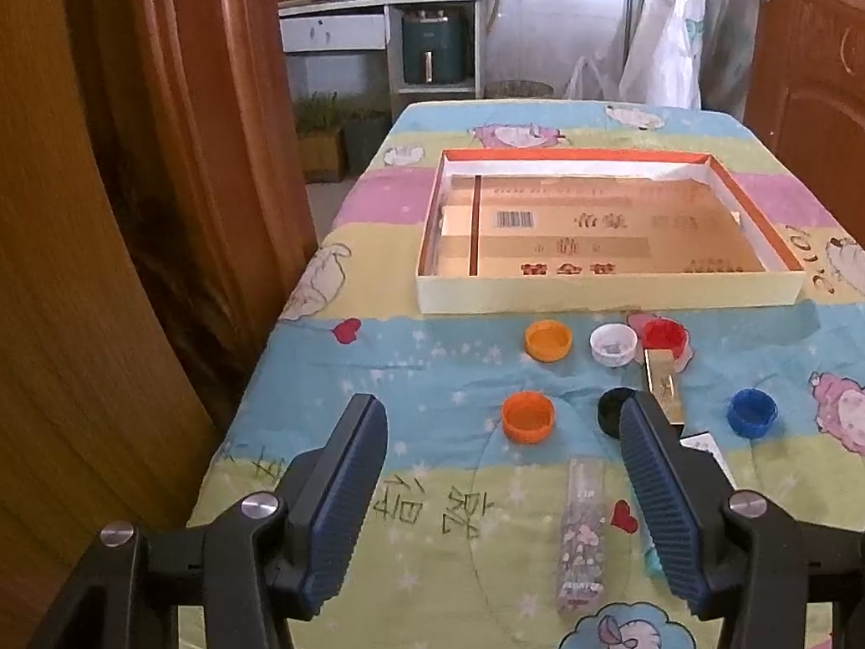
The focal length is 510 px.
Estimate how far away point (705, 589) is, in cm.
6.3
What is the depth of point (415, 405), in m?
0.297
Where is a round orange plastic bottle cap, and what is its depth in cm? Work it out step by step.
Location: (526, 412)
Edges: (501, 417), (554, 417)
Size in pixels = 554 - 501 = 53 px
True size: about 3.0 cm
Depth = focal length * true size / size in pixels = 510 * 3.0 / 53 = 28.9 cm
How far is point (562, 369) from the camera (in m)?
0.323
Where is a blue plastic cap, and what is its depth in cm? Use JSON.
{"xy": [754, 412], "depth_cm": 28.3}
